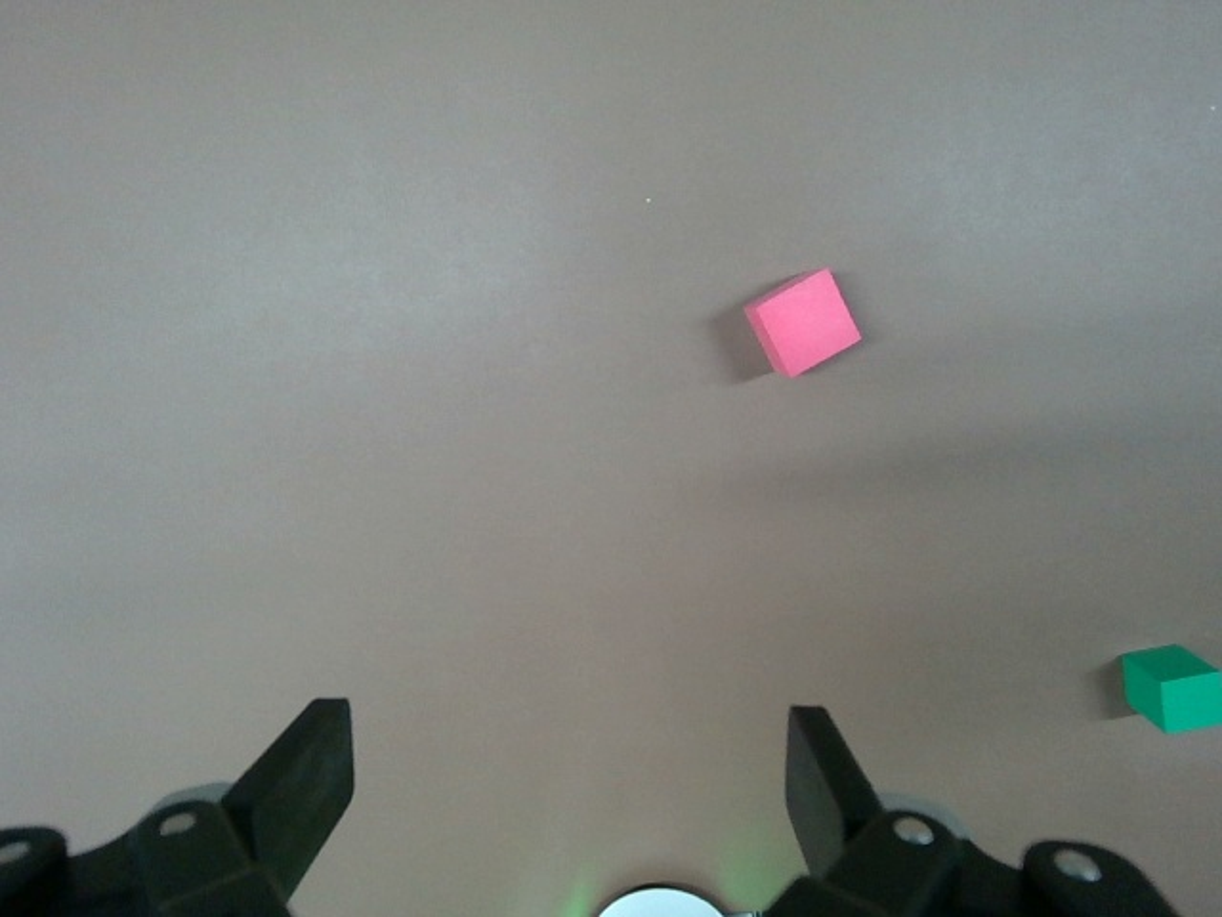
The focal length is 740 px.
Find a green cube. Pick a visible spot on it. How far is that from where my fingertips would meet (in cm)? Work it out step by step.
Where the fingertips would meet: at (570, 746), depth: about 16.4 cm
Green cube: at (1173, 686), depth: about 61.1 cm
Ahead = object depth - fingertip depth = 61.1 - 16.4 = 44.7 cm
Right of the fingertips: about 47.3 cm
Down from the fingertips: about 12.1 cm
Straight-line distance = sqrt(ahead^2 + right^2 + down^2) = sqrt(44.7^2 + 47.3^2 + 12.1^2) = 66.2 cm
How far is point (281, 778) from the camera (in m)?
0.12
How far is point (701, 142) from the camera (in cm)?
57.6
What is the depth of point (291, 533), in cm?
65.3
